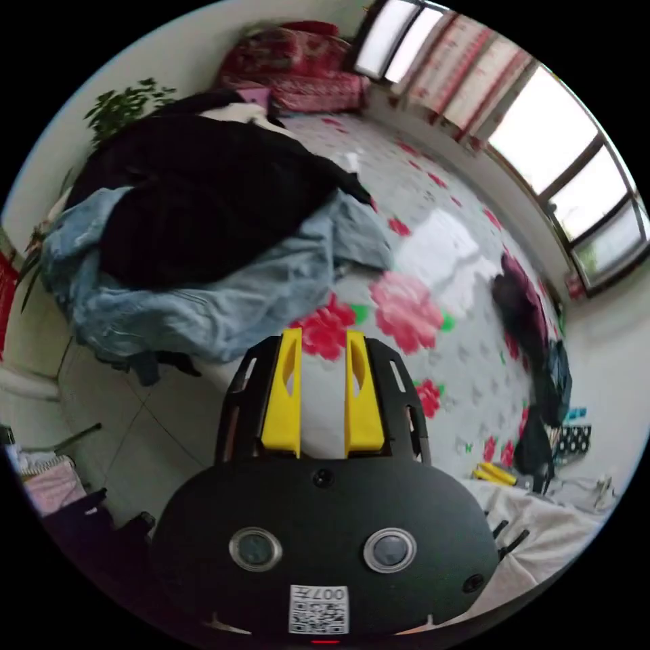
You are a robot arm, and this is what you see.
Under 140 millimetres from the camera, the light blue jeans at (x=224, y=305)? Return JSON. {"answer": false}
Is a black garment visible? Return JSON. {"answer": true}
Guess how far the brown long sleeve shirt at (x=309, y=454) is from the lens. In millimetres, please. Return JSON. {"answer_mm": null}
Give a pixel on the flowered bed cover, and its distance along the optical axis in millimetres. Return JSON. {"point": [433, 204], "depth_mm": 597}
